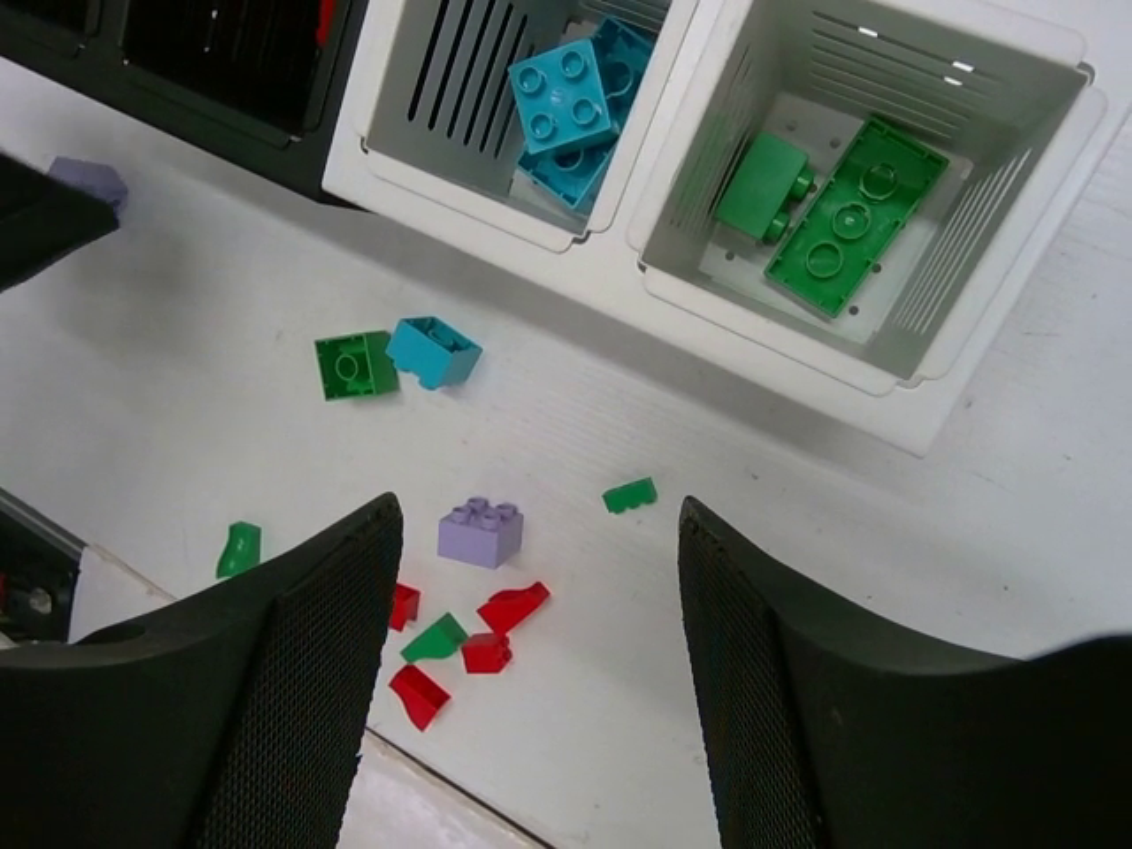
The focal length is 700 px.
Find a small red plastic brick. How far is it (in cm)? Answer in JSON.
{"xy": [421, 697], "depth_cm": 38.5}
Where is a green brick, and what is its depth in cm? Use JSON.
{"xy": [887, 172], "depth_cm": 24.6}
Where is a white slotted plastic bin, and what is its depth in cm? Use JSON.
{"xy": [443, 131], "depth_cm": 23.7}
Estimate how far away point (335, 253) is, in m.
0.364
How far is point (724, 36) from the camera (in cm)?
16.6
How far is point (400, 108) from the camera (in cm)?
21.0
